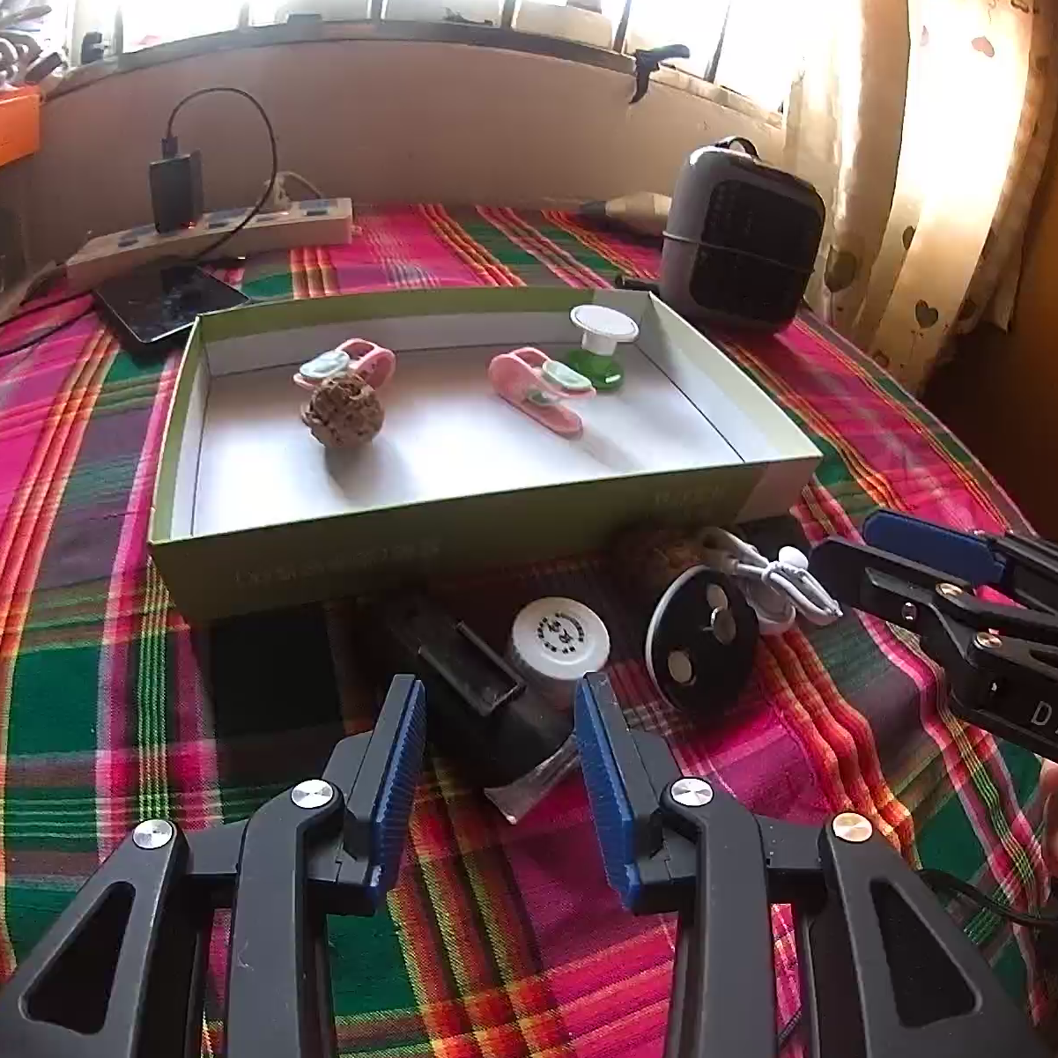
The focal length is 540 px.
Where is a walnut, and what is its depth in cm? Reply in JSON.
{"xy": [344, 413], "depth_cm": 18.6}
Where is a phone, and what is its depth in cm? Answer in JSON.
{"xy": [153, 306], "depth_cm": 26.5}
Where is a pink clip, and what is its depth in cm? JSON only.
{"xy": [535, 381], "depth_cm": 22.6}
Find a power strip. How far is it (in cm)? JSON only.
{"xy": [310, 222], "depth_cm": 35.6}
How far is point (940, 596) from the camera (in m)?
0.11
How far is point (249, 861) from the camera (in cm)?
6.1
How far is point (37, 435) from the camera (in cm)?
19.3
